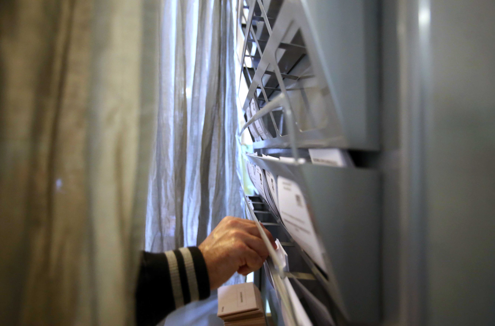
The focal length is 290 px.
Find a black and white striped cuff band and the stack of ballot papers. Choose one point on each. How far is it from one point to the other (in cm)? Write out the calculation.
Black and white striped cuff band: at (187, 275), depth ~ 52.5 cm
Stack of ballot papers: at (241, 305), depth ~ 69.2 cm
Difference across the image ~ 16.2 cm
Depth difference = 69.2 - 52.5 = 16.7 cm
Straight-line distance = sqrt(difference across the image**2 + depth difference**2) = sqrt(16.2**2 + 16.7**2) = 23.3 cm
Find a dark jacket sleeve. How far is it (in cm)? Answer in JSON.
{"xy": [169, 283], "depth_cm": 51.9}
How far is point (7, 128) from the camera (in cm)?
30.1
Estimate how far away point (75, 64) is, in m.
0.322
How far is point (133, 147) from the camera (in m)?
0.335
